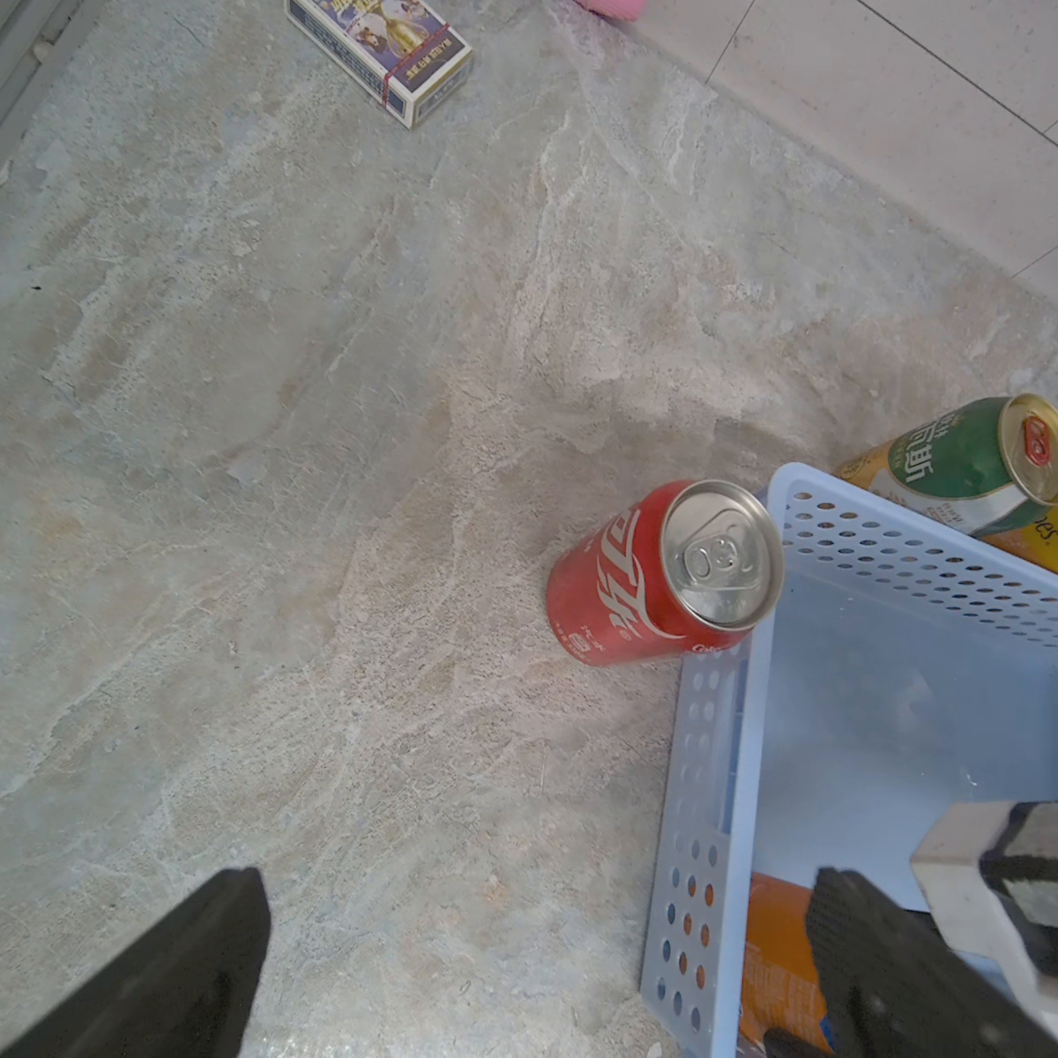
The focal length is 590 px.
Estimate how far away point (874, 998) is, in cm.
7.6
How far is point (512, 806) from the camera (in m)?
0.28
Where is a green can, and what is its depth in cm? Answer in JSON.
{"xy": [984, 468], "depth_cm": 28.9}
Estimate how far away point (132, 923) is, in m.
0.23
